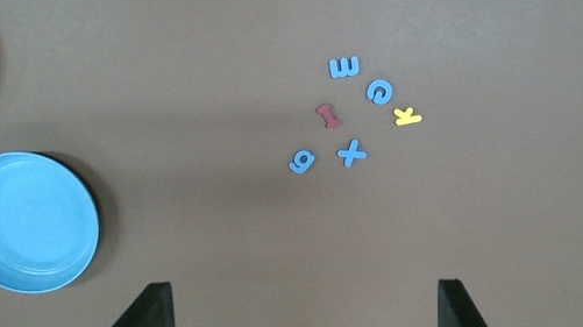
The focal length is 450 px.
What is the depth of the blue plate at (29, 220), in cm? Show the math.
True size ~ 19.4 cm
Edges: (30, 154), (30, 292)
Size in the image = 292 - 154 = 138 px
Depth = focal length * true size / size in the image = 450 * 19.4 / 138 = 63.3 cm
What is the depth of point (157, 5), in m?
0.57
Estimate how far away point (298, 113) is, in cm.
59.1
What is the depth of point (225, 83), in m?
0.59
